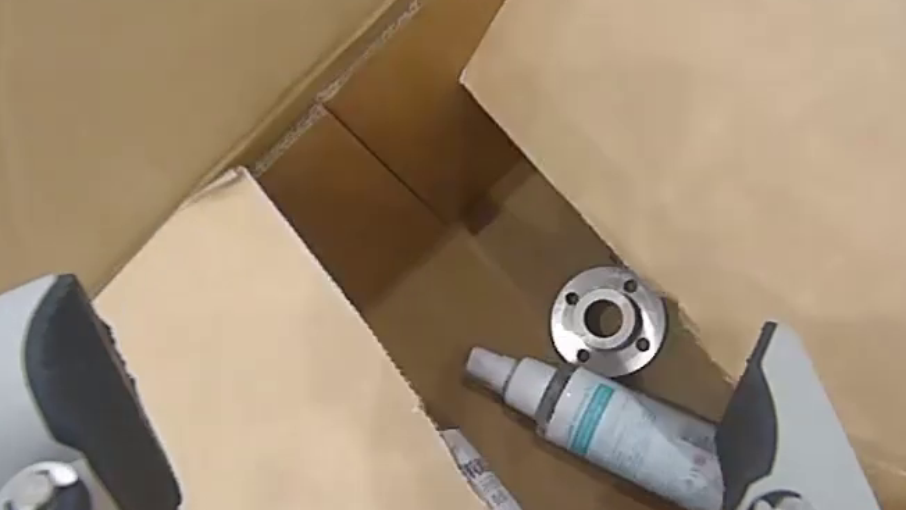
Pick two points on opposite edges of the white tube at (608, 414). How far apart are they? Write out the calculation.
True size ~ 3.8 cm
Endpoints: (585, 460), (623, 385)
Size in pixels = sqrt((623 - 585)**2 + (460 - 385)**2) = 84 px
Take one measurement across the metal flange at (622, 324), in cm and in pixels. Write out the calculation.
True size ~ 5.4 cm
Endpoints: (553, 300), (664, 340)
Size in pixels = sqrt((664 - 553)**2 + (340 - 300)**2) = 118 px
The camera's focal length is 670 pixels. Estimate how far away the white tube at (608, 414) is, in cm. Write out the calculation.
Depth = focal length * true size / size in pixels = 670 * 3.8 / 84 = 30.3 cm
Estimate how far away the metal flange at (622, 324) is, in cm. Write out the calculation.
Depth = focal length * true size / size in pixels = 670 * 5.4 / 118 = 30.7 cm
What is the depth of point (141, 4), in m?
0.198
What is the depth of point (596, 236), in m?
0.344
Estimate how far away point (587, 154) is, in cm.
24.7
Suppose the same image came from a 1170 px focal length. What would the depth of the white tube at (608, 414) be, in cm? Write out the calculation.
Depth = focal length * true size / size in pixels = 1170 * 3.8 / 84 = 52.9 cm
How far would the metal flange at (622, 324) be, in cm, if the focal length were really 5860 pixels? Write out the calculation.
Depth = focal length * true size / size in pixels = 5860 * 5.4 / 118 = 268.2 cm
